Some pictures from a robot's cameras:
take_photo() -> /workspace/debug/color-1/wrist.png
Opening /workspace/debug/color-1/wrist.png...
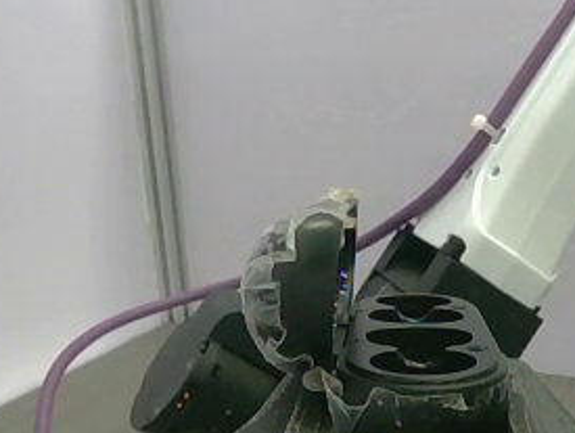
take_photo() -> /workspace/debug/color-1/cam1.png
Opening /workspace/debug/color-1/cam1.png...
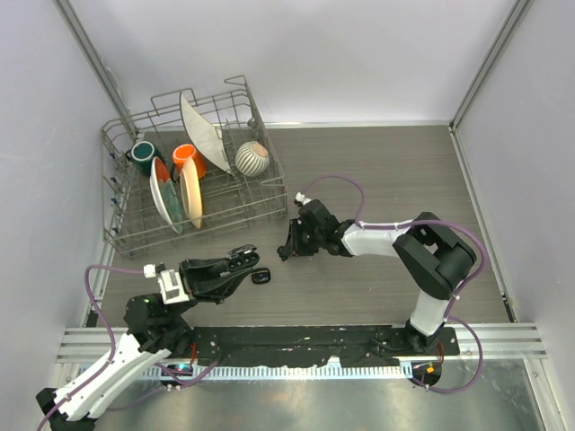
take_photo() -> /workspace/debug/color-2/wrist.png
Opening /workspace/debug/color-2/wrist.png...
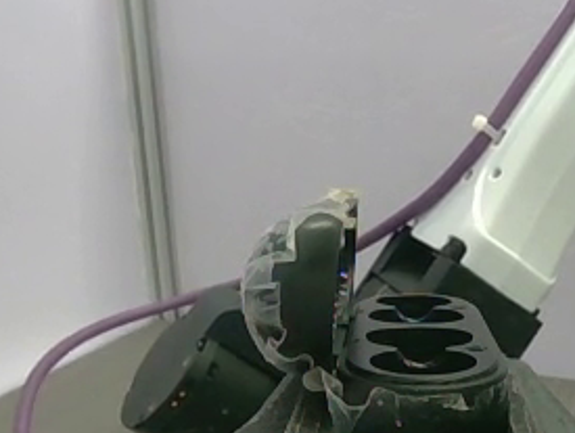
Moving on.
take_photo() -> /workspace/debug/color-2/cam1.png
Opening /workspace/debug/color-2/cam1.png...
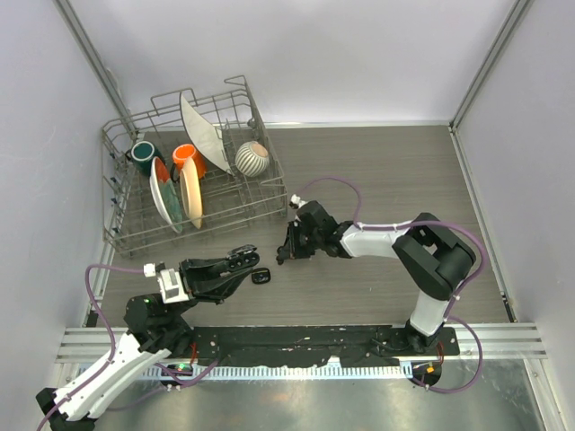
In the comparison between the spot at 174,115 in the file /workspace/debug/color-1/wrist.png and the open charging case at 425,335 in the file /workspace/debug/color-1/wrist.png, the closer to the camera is the open charging case at 425,335 in the file /workspace/debug/color-1/wrist.png.
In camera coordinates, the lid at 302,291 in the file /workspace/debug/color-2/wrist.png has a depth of 12.2 cm.
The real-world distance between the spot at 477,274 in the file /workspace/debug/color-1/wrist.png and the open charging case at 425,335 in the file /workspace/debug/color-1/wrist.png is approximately 22.4 cm.
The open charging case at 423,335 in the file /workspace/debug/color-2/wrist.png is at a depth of 12.9 cm.
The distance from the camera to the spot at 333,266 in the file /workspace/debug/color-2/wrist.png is 12.2 cm.
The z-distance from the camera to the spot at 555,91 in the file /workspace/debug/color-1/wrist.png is 34.8 cm.
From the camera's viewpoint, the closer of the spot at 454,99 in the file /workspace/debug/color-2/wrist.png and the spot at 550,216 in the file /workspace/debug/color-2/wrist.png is the spot at 550,216 in the file /workspace/debug/color-2/wrist.png.
